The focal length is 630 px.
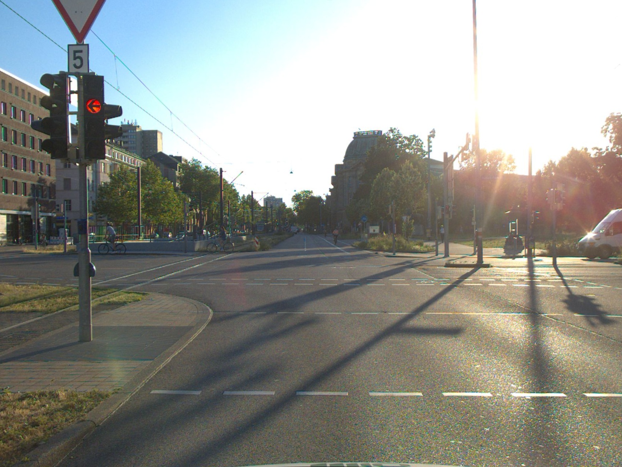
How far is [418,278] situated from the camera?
64.9 feet

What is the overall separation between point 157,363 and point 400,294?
29.3 feet

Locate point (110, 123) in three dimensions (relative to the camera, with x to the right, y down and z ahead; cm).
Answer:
(-284, -149, 897)

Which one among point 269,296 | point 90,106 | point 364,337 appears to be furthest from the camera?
point 269,296

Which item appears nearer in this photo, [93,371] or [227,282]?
[93,371]

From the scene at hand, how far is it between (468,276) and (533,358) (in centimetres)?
1359

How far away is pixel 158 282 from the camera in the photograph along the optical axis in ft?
63.2

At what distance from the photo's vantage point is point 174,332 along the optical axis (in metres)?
9.38

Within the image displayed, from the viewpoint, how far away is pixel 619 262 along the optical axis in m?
27.1

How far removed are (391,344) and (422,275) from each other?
13.4 metres

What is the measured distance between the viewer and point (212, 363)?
738 centimetres

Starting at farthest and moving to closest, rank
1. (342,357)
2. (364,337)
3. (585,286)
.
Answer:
(585,286) > (364,337) > (342,357)

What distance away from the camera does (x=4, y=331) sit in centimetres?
989

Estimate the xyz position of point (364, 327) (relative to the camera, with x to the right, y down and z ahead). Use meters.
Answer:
(0.86, 1.44, 10.12)

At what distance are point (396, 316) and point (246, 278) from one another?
376 inches

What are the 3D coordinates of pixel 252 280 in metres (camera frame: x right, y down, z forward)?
(-1.80, 1.38, 19.33)

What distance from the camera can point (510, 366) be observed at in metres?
7.13

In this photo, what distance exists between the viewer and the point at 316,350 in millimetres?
8173

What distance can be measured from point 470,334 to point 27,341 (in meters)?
6.32

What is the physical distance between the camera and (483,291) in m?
15.7

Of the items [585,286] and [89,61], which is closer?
[89,61]

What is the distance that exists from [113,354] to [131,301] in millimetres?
5771
